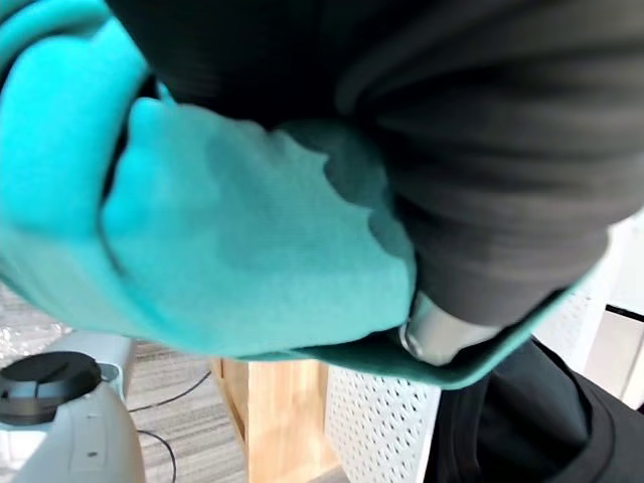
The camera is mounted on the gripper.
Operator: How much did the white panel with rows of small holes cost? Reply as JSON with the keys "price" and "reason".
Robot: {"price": null, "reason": "The photo shows no price, so the cost can't be told from it."}
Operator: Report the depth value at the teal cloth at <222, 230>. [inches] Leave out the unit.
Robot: 2.8
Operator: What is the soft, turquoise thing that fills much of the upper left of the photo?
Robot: A piece of fabric
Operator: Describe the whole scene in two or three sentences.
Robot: A close-up view is mostly filled by bunched teal fabric and dark, ribbed-looking black or grey shapes. Below them are a white device with a black round top, a light wooden piece, a white panel full of small holes and some black material. A thin dark cable lies on a greyish, streaky floor.
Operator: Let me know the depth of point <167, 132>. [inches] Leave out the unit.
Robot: 2.6
